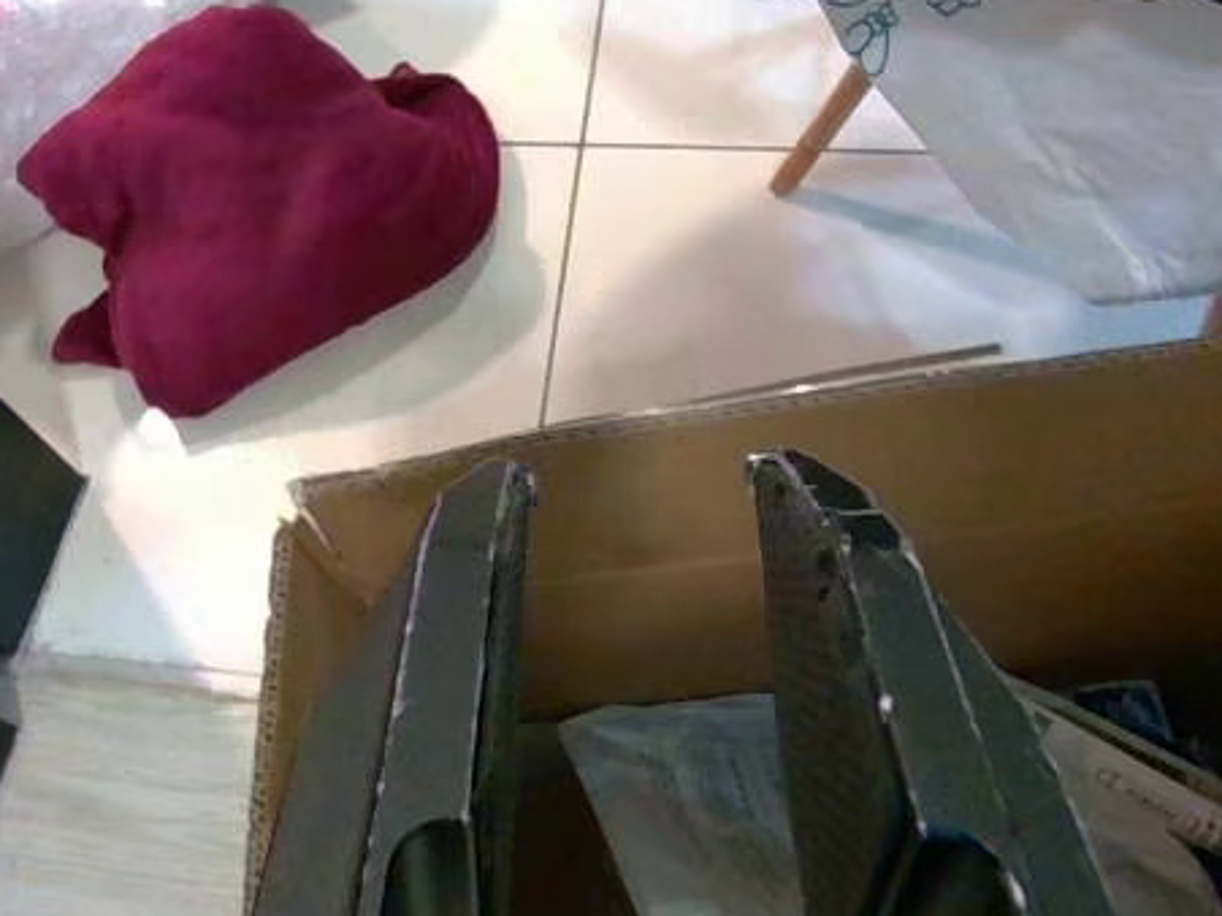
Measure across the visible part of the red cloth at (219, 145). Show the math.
Real span ≈ 24.1 cm
Edge pixels: (159, 39), (327, 336)
Apparent span = √((327 − 159)² + (336 − 39)²) = 341 px
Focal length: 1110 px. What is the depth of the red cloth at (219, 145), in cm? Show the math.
Depth = focal length × real span ÷ apparent span = 1110 × 24.1 ÷ 341 = 78.4 cm
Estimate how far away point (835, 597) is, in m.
0.084
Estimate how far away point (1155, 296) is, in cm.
64.0
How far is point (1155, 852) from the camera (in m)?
0.509
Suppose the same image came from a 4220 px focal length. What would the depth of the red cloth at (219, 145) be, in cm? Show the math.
Depth = focal length × real span ÷ apparent span = 4220 × 24.1 ÷ 341 = 298.2 cm
